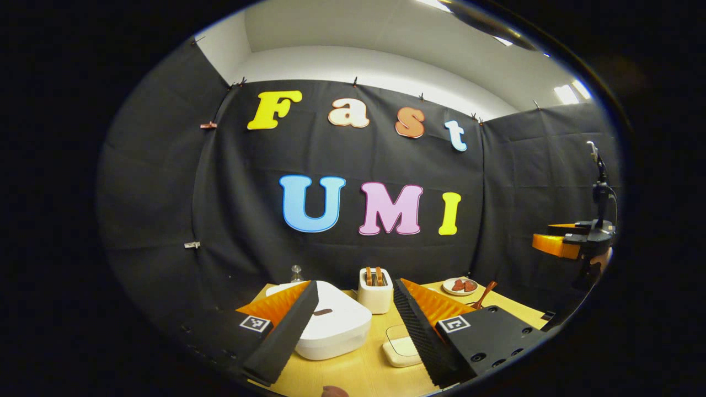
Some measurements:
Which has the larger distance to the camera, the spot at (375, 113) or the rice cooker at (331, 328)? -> The spot at (375, 113).
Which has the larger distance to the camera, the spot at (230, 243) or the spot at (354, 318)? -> The spot at (230, 243).
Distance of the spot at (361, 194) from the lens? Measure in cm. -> 90.6 cm.
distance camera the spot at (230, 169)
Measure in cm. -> 75.7 cm.
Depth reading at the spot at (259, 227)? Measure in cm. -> 80.0 cm.
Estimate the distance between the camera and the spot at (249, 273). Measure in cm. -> 77.8 cm.
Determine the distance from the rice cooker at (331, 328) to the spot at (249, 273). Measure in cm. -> 72.0 cm.
